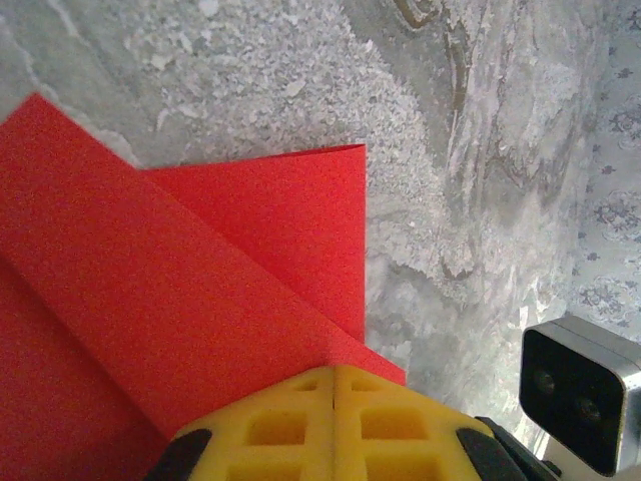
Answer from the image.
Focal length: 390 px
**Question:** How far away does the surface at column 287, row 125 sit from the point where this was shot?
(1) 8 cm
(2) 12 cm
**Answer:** (1)

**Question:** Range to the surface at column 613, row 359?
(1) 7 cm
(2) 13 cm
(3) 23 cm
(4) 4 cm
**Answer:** (2)

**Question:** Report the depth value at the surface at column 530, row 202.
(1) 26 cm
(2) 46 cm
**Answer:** (1)

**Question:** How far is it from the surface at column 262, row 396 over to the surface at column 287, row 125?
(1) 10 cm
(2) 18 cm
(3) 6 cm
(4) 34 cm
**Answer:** (3)

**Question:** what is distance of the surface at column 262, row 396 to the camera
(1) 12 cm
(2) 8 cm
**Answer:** (2)

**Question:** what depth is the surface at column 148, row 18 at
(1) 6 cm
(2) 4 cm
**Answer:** (1)

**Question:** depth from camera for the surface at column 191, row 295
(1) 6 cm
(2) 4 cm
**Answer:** (1)

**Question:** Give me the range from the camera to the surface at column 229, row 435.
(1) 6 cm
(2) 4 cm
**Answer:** (1)

